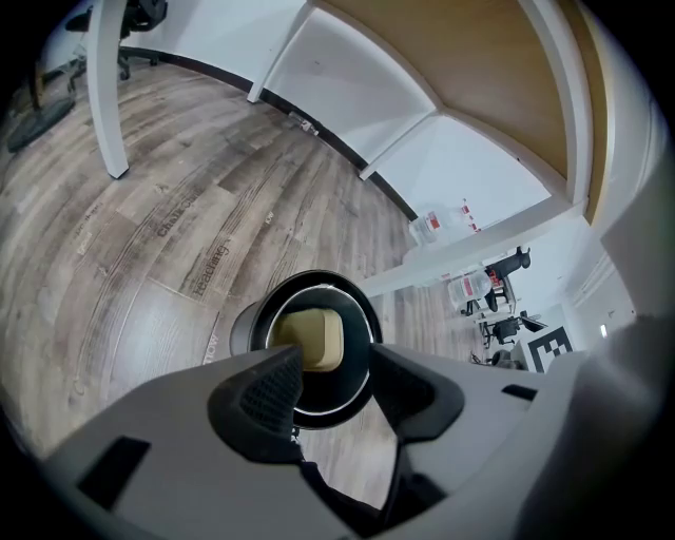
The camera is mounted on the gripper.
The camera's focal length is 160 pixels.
Relative to the camera, is point (345, 168) farther off than point (255, 203)?
1. Yes
2. No
-> 1.
How far is point (423, 299) from me, looking through this camera?
1. 1.782 meters
2. 1.129 meters
-> 2.
How far apart, point to point, are point (469, 178) and point (447, 242)?
1. 0.826 meters
2. 0.320 meters
3. 0.514 meters
-> 1.
Is it point (469, 178) or point (447, 242) that's farther from the camera?
1. point (447, 242)
2. point (469, 178)
-> 2.
